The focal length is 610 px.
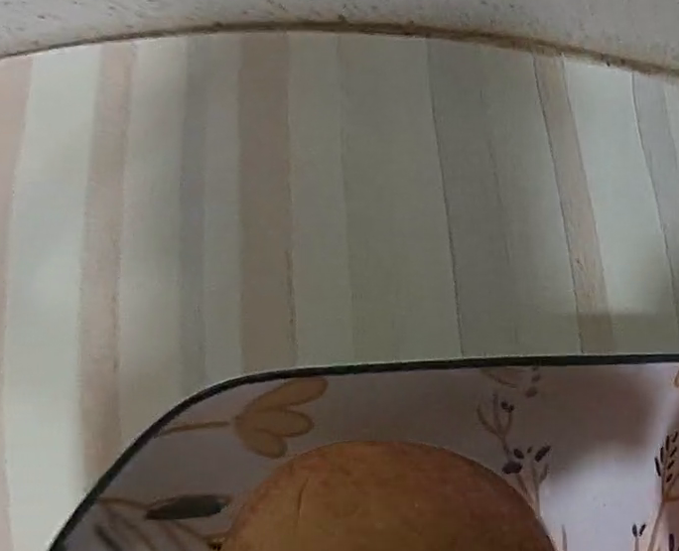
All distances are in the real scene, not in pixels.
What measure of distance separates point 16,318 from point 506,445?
0.132m

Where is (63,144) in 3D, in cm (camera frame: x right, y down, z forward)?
(-8.0, -4.2, 16.3)

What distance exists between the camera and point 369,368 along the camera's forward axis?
0.128 m

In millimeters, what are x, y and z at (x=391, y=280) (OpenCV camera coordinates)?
(14, 1, 163)

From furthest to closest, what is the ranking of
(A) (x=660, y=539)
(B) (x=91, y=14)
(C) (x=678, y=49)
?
(C) (x=678, y=49)
(B) (x=91, y=14)
(A) (x=660, y=539)

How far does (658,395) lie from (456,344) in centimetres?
5.7

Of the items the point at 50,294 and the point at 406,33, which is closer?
the point at 50,294

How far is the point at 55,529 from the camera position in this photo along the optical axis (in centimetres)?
13.2

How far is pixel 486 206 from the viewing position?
0.174 metres

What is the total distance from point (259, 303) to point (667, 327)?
12.5 cm

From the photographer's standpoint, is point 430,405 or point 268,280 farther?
point 268,280

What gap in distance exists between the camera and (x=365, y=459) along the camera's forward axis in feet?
0.311

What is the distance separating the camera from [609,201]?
0.182 meters

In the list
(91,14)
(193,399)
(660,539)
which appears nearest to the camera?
(193,399)

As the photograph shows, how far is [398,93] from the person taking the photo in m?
0.181

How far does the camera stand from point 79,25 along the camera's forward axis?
16.7 centimetres

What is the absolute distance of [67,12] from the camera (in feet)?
0.526

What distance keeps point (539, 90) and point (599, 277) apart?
66mm

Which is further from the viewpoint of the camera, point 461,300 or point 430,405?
point 461,300

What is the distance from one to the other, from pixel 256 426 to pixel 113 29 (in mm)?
132

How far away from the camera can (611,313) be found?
170 mm

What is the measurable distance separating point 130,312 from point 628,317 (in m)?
0.143

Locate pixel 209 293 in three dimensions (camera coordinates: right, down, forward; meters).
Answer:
(-0.033, 0.004, 0.156)
